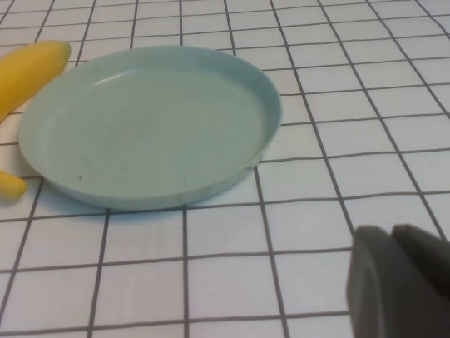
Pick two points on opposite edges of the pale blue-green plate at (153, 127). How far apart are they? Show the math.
Real size ≈ 18.1 cm
Edges: (19, 134), (280, 121)
Apparent size = sqrt((280 - 19)^2 + (134 - 121)^2) = 261 px
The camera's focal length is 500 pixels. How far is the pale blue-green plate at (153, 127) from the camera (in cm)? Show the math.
Depth = focal length * real size / apparent size = 500 * 18.1 / 261 = 34.7 cm
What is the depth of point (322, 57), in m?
0.448
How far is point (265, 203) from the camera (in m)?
0.313
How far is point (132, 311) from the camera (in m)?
0.257
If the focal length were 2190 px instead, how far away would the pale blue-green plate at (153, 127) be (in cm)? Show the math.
Depth = focal length * real size / apparent size = 2190 * 18.1 / 261 = 151.9 cm
